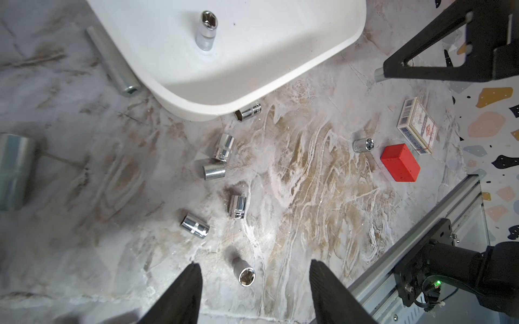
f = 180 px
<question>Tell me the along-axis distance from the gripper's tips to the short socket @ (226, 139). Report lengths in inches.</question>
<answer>4.3 inches</answer>
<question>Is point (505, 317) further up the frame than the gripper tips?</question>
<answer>no</answer>
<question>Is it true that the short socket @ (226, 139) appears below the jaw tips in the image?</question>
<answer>no</answer>
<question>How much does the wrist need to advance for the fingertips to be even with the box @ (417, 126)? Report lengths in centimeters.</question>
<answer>25.8 centimeters</answer>
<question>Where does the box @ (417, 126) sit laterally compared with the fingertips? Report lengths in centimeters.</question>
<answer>28.5 centimeters to the right</answer>
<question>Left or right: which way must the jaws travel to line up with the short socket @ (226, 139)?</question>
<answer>left</answer>
